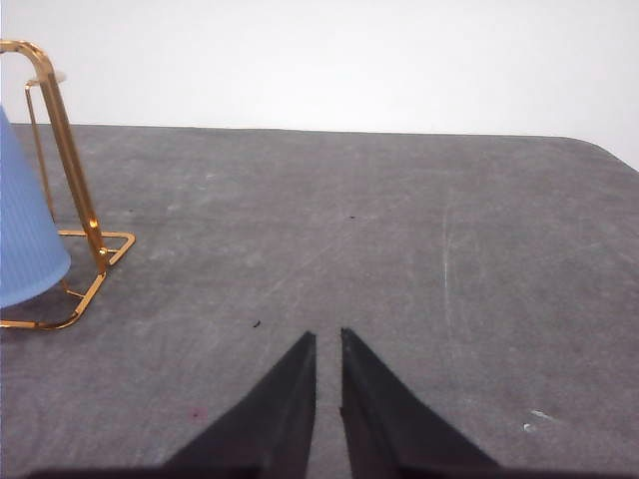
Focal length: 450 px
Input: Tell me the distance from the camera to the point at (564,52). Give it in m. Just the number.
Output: 0.631
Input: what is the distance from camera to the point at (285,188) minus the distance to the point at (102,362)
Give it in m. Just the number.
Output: 0.230
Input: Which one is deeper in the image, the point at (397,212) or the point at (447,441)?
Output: point at (397,212)
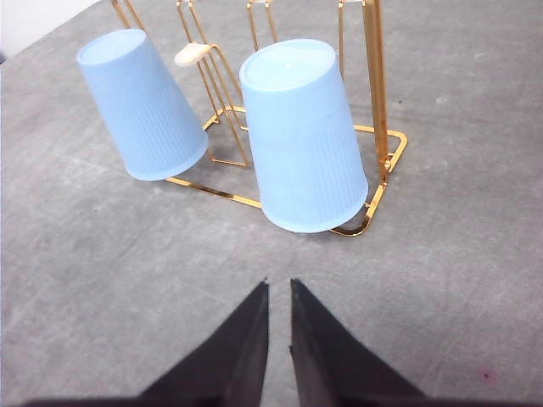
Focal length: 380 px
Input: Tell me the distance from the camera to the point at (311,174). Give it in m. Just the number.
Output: 0.240
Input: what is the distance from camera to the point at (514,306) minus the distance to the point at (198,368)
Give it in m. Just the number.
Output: 0.168
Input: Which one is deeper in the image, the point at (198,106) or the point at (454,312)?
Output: point at (198,106)
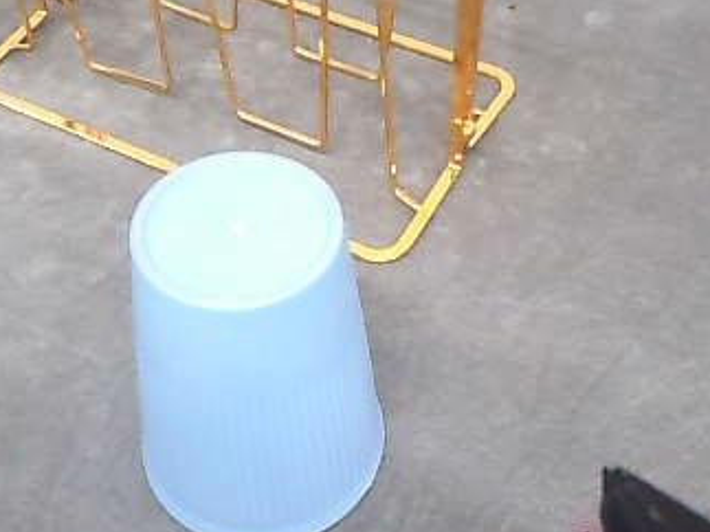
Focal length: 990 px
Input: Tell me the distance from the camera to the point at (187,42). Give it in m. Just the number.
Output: 0.476
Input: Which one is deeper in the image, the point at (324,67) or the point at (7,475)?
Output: point at (324,67)
